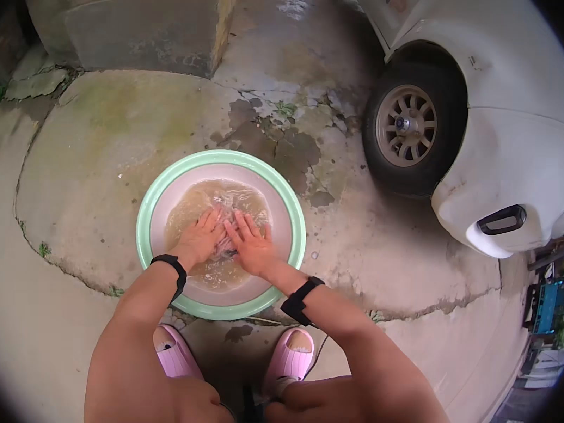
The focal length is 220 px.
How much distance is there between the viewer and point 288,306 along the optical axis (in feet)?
1.320

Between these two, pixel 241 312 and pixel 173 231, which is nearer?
pixel 241 312

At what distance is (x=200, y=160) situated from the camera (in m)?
0.460

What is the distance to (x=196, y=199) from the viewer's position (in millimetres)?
529

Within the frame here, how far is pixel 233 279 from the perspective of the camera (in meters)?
0.528

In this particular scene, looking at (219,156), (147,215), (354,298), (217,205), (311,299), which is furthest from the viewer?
(354,298)

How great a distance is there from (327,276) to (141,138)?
70.4cm

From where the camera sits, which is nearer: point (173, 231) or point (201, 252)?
point (201, 252)

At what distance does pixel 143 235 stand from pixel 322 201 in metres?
0.508

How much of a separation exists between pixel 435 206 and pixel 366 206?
0.929 ft

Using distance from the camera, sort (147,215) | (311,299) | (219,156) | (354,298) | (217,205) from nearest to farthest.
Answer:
(311,299) < (147,215) < (219,156) < (217,205) < (354,298)

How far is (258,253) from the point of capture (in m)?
0.450

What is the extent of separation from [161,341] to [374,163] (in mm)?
846

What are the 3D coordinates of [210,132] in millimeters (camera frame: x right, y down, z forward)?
(-214, -241, 604)

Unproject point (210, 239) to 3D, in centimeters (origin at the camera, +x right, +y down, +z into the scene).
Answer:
(-16.5, 6.6, 48.3)

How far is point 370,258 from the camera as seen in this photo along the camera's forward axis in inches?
26.62

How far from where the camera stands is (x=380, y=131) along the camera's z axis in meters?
0.671

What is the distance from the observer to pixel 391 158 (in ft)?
2.074

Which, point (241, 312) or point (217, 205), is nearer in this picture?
point (241, 312)

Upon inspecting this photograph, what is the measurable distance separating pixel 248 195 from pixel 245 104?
0.330m

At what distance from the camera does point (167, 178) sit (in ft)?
1.391

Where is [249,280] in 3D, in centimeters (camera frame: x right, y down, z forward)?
(-8.5, 18.2, 54.7)

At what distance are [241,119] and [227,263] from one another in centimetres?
43.8
